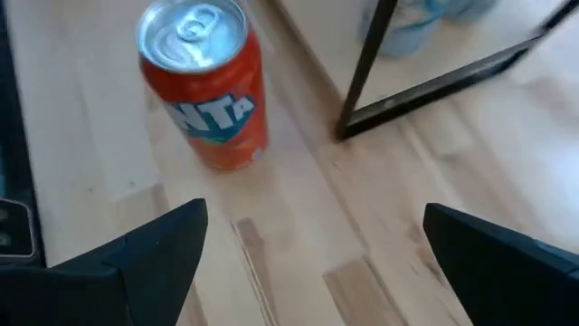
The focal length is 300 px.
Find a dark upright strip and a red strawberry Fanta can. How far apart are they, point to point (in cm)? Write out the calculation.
Dark upright strip: pixel (363, 73), depth: about 18.3 cm
Red strawberry Fanta can: pixel (207, 86), depth: about 14.7 cm
Offset across the image: about 8.8 cm
Depth offset = 18.3 - 14.7 = 3.6 cm
Total distance = sqrt(offset across the image^2 + depth offset^2) = sqrt(8.8^2 + 3.6^2) = 9.5 cm
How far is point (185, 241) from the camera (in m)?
0.09
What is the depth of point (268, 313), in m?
0.21
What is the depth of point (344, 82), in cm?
23.4
